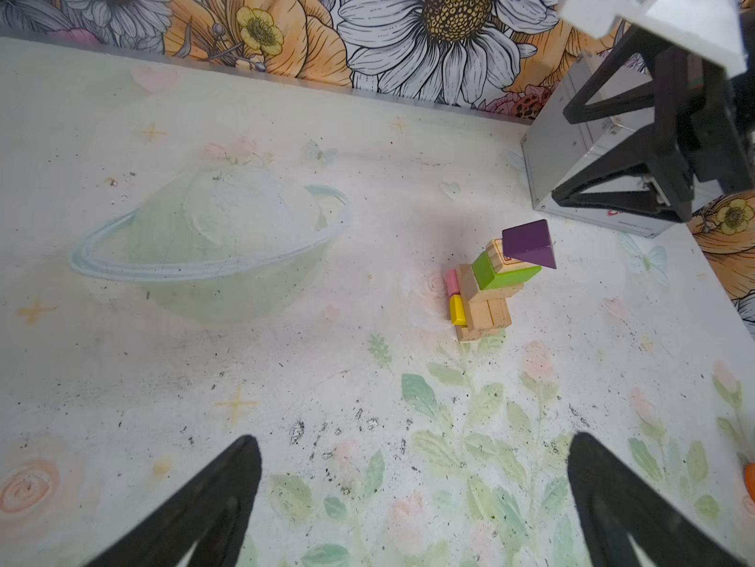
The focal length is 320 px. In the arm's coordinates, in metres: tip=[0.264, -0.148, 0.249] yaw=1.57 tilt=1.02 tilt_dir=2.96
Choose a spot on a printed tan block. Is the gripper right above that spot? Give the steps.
Printed tan block: at (501, 261)
Spot straight below the gripper: (339, 470)
Offset right in the picture ≈ 0.120 m
Offset up in the picture ≈ 0.156 m
Picture right, in the arm's axes = (cos(yaw), sin(yaw)) = (cos(1.57), sin(1.57)) = (0.001, 1.000)
Picture up, in the arm's axes = (-sin(yaw), cos(yaw)) = (-1.000, 0.001)
Move = offset right × picture right + offset up × picture up = 0.120 × (0.001, 1.000) + 0.156 × (-1.000, 0.001) = (-0.156, 0.120) m
Target = tip + move = (0.264, -0.148) + (-0.156, 0.120) = (0.108, -0.028) m
Length of the move = √((-0.156)² + 0.120²) = 0.197 m
Lined up (within 0.02 m)? 0.197 ≥ 0.02, so no
